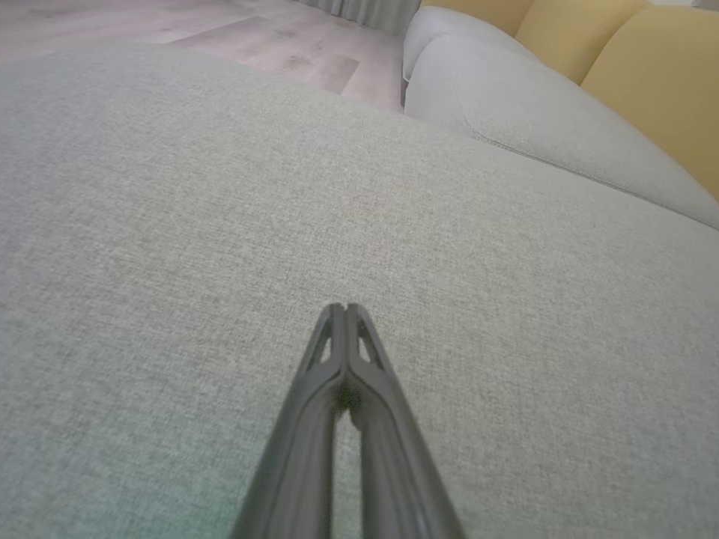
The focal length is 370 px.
> What is the depth value of the spot at (125, 418)? Roughly is fine. Use a full sentence.
The spot at (125, 418) has a depth from the camera of 0.11 m.
> Compare the depth of the spot at (672, 73) and the spot at (336, 152). Which is farther? Use a full sentence.
When the spot at (672, 73) and the spot at (336, 152) are compared by camera distance, the farther is the spot at (672, 73).
> Which is farther out, the spot at (222, 294) or the spot at (100, 95)? Use a full sentence.
Comparing the spot at (222, 294) with the spot at (100, 95), the object at greater depth is the spot at (100, 95).
> How far into the scene is the spot at (563, 263), counting from the camera? Roughly is fine. Use a full sentence.
The camera is separated from the spot at (563, 263) by 0.23 m.
> how far the spot at (563, 263) from the spot at (125, 418)
Roughly is fine. Use a full sentence.
The spot at (125, 418) lies at a distance from the spot at (563, 263) of about 0.24 m.
> What's the camera depth reading for the spot at (116, 492)? Roughly is fine. Use a full sentence.
Seen from the camera, the spot at (116, 492) lies at a depth of 0.10 m.
> How far apart are the spot at (116, 492) and the spot at (336, 152) in real space, point to point? Roughly is fine. Use a full sentence.
The actual distance between the spot at (116, 492) and the spot at (336, 152) is close to 0.22 m.
